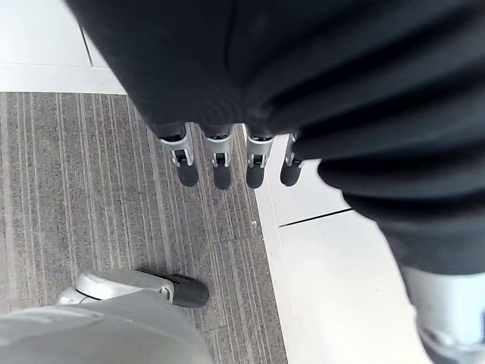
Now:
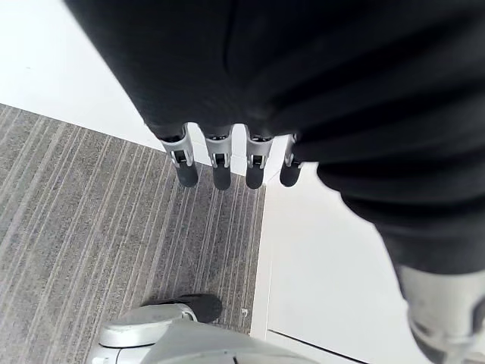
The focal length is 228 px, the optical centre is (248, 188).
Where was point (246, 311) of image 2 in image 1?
[255, 220]
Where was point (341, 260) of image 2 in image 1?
hidden
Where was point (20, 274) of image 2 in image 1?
[39, 250]
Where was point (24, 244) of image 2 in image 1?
[28, 224]
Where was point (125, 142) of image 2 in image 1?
[78, 97]
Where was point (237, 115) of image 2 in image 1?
on the gripper
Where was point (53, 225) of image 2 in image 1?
[46, 199]
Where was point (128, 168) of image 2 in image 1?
[94, 124]
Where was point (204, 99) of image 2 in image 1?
on the gripper
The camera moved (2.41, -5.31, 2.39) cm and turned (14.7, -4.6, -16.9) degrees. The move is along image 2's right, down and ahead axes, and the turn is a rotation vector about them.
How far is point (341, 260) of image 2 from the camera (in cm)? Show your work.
Same point in image 1: hidden, so can't triangulate
Depth by eye ~ 35.6 cm
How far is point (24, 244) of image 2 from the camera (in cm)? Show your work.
Same point in image 1: (28, 224)
Lens distortion: small
Corrected for the turn = (28, 224) rotated by (-14.7, 4.6, 16.9) degrees = (45, 219)
Disparity in y = 219 - 244 = -25 px
Pixels from centre = 219 - 188 = 31 px
Depth = (focal length * move down - pixels from centre * move ahead) / disparity = (228 * (-5.31) - 31 * 2.39) / (-25) = (-1210.68 - 74.09) / (-25) = -1284.77 / (-25) = 51.4 cm
